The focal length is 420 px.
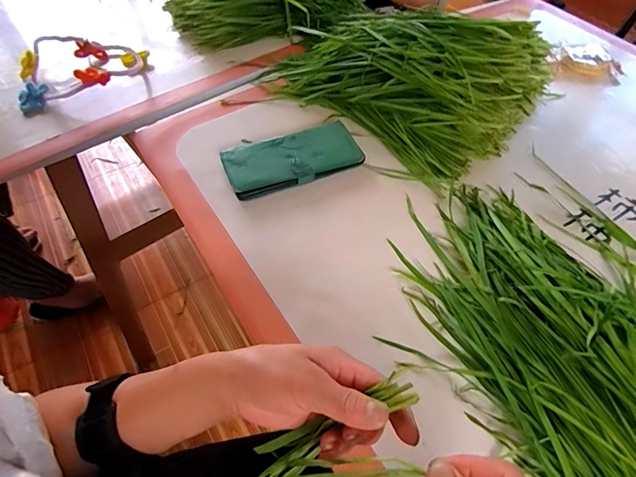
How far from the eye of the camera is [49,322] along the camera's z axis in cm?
113.4

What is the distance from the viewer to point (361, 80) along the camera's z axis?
0.535m

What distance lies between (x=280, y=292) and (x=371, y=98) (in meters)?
0.277

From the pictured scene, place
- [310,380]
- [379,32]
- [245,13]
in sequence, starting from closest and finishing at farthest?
1. [310,380]
2. [379,32]
3. [245,13]

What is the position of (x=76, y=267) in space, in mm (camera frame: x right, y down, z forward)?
(-715, 85, 1237)

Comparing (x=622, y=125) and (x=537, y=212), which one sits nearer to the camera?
(x=537, y=212)

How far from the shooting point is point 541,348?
35.3 centimetres

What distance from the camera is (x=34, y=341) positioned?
1.126 metres

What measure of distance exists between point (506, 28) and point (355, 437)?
464 mm

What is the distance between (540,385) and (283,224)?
28.1 cm

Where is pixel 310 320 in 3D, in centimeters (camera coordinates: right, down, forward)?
(-0.7, 7.8, 39.9)

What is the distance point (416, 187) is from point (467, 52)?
6.58 inches

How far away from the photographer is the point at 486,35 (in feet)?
1.577

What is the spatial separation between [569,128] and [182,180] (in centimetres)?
51.3

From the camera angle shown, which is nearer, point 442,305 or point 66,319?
point 442,305

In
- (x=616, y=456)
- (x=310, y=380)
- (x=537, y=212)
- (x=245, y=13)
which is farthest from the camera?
(x=245, y=13)

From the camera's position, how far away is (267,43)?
26.75 inches

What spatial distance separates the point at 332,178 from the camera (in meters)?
0.495

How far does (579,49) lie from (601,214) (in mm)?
338

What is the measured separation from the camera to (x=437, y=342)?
1.244ft

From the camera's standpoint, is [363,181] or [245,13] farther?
[245,13]

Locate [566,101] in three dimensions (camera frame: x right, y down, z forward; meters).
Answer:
(0.361, -0.199, 0.603)

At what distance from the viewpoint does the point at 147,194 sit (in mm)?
1440
